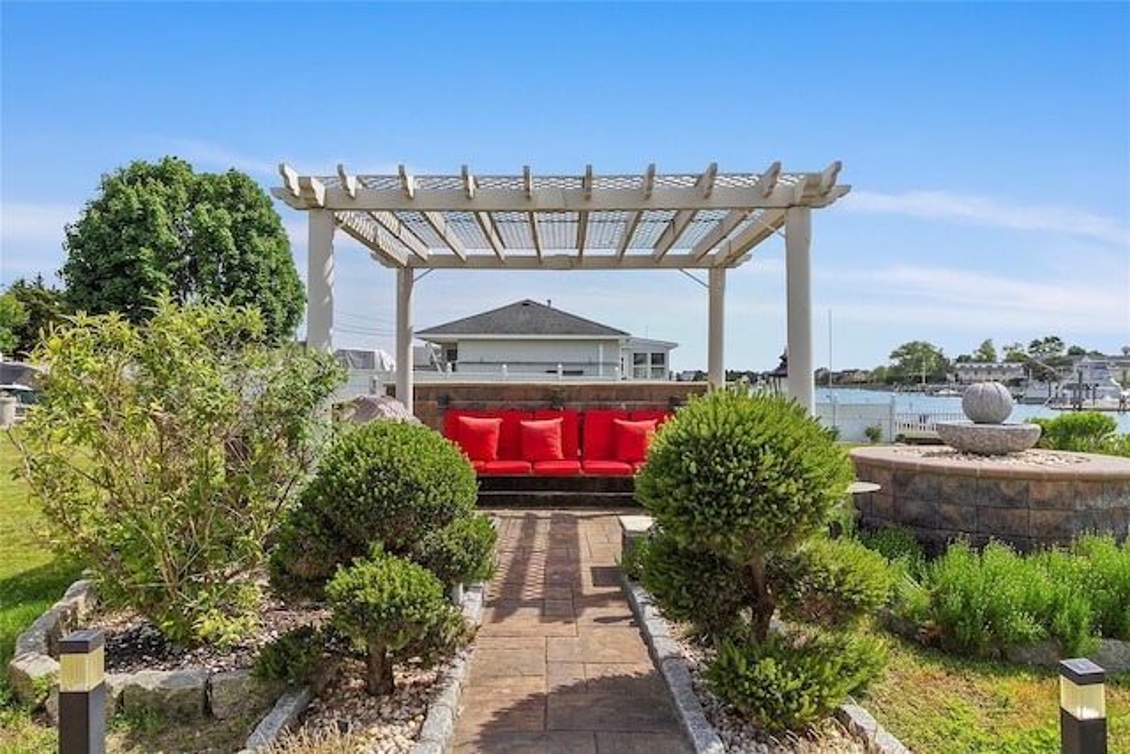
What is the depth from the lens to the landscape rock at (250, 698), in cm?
286.9
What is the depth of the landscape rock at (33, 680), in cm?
297.1
